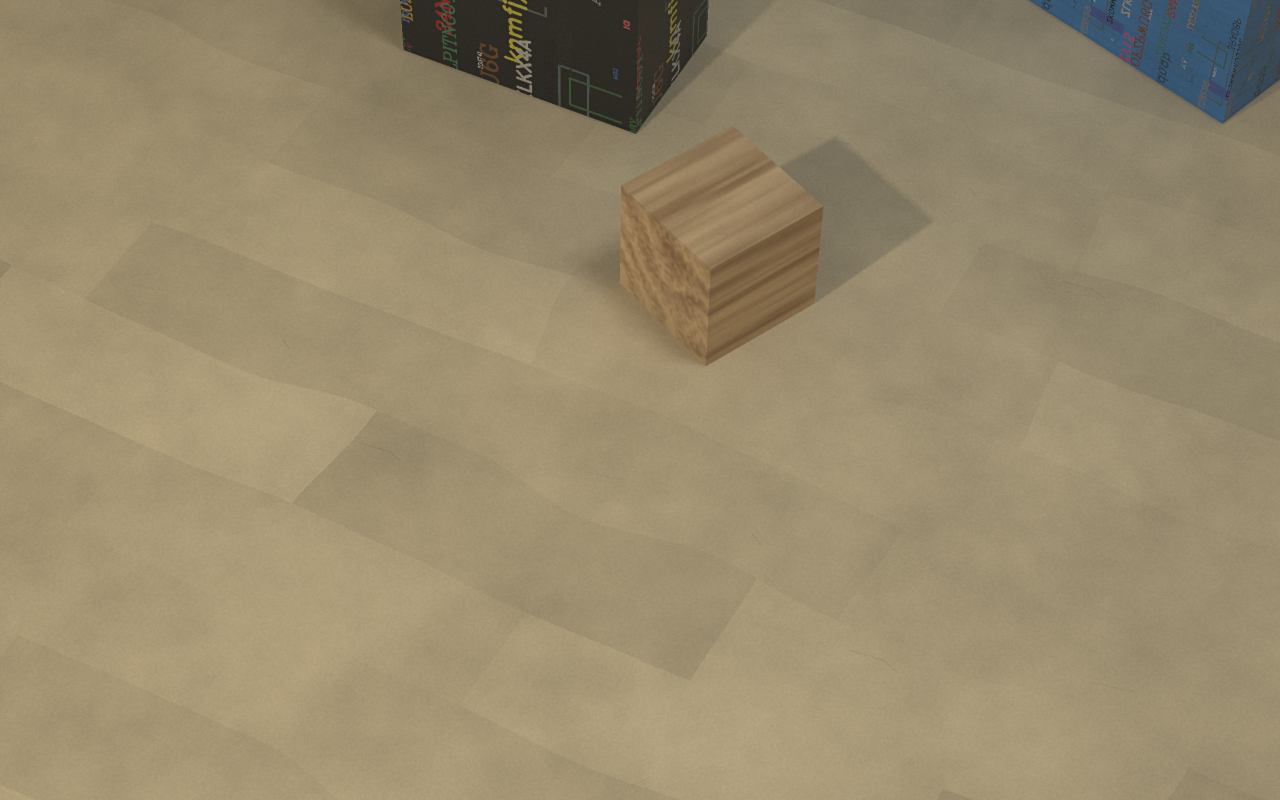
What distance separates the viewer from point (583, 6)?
3.354 feet

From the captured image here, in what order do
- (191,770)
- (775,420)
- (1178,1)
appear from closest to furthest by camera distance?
(191,770) → (775,420) → (1178,1)

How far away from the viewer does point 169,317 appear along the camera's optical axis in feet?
3.26

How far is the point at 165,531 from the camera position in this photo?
932 millimetres

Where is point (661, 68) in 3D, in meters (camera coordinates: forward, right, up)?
(1.058, 0.008, 0.127)

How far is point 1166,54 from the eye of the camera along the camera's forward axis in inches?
42.06

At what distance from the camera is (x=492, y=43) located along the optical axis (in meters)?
1.06

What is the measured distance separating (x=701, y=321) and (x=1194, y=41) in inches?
9.21

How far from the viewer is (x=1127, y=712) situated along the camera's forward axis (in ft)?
2.92

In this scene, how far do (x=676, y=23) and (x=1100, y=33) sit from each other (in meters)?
0.17

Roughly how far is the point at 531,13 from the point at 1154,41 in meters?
0.24

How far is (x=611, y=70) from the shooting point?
1.04 m

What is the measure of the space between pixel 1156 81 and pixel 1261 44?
0.05 metres

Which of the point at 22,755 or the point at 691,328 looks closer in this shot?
the point at 22,755

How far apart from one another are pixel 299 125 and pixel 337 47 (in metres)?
0.05

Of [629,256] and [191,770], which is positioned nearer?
[191,770]

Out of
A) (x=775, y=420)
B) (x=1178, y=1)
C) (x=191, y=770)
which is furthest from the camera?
(x=1178, y=1)

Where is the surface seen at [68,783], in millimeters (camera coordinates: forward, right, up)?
(867, -179, -120)

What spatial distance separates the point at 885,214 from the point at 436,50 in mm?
189

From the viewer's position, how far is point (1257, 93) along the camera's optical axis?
1.07m

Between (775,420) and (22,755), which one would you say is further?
(775,420)

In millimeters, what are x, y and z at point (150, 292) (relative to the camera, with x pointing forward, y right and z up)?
(1002, -177, 39)

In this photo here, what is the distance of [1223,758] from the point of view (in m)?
0.88
